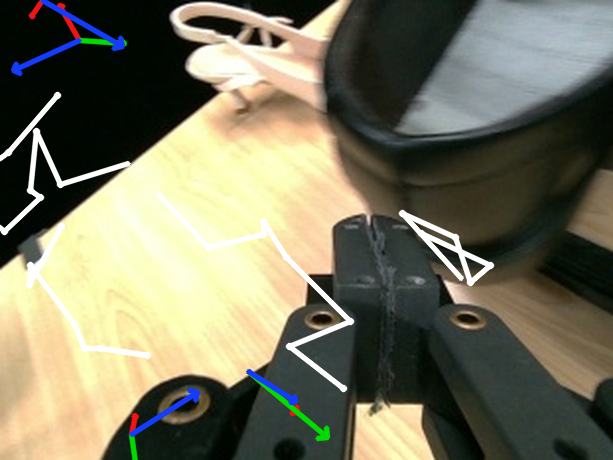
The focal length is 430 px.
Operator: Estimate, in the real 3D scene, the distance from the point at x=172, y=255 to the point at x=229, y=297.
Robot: I get 0.081 metres.
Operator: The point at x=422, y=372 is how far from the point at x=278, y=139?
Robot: They're about 0.356 metres apart.
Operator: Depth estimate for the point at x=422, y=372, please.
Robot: Close to 0.081 metres.
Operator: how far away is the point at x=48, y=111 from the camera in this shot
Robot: It's roughly 0.768 metres from the lens.
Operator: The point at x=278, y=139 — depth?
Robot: The point at x=278, y=139 sits about 0.415 metres away.
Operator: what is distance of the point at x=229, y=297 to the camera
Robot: 0.328 metres, roughly.
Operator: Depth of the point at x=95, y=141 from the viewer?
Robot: About 0.831 metres from the camera.
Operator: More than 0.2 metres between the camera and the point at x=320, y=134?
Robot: yes
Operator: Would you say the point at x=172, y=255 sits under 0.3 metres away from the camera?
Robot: no
